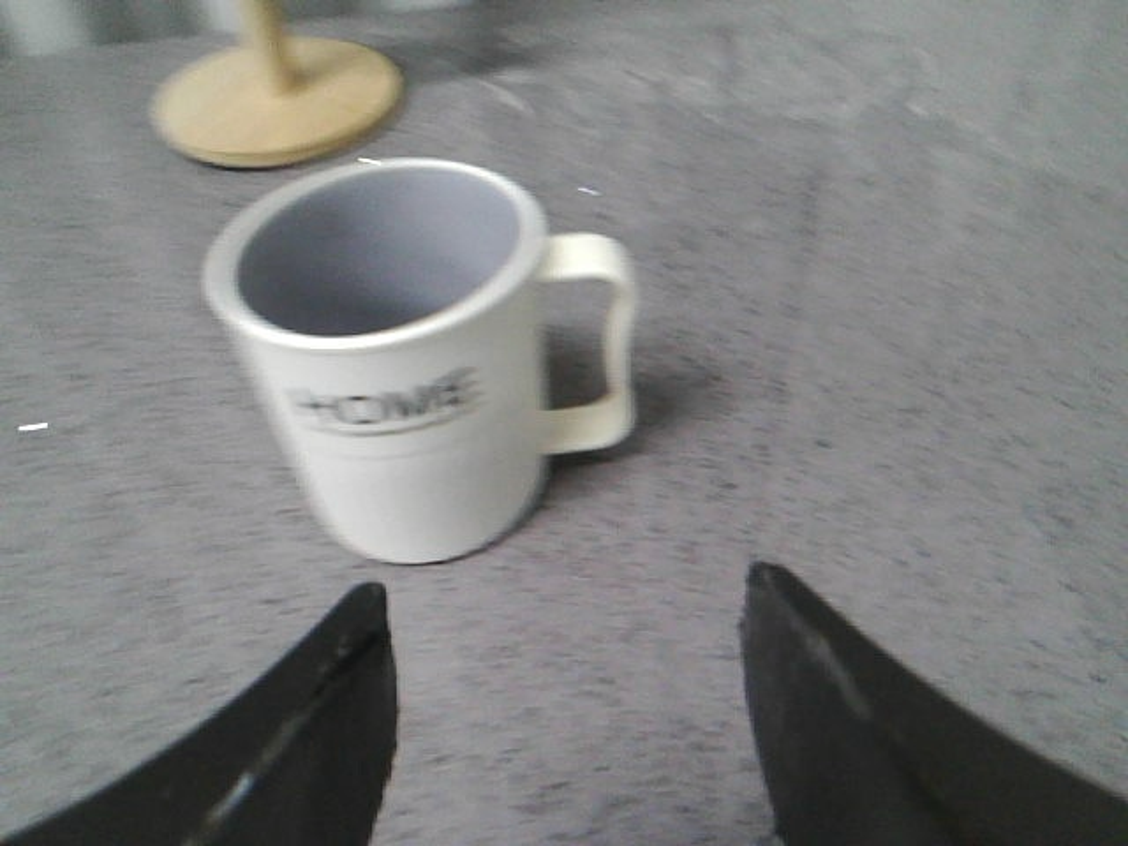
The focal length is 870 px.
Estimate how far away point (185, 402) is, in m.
0.324
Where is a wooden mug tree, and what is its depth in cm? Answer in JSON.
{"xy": [275, 101], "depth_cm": 46.1}
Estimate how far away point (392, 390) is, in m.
0.209
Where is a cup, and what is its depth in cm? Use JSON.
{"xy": [374, 289], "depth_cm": 27.1}
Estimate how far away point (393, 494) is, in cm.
23.9
